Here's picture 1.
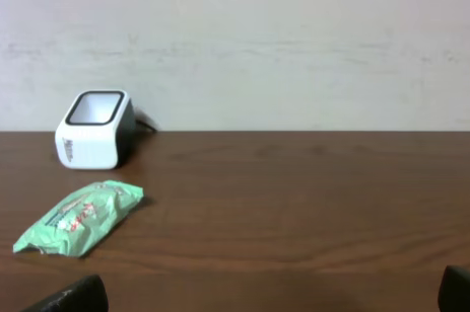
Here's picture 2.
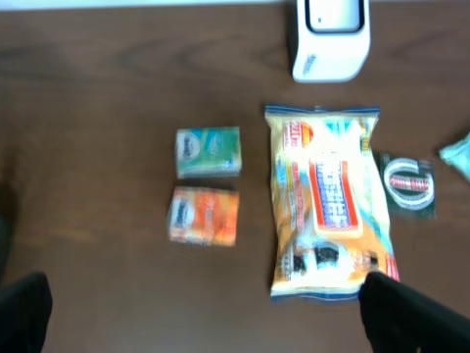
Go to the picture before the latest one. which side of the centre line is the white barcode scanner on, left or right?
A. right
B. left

B.

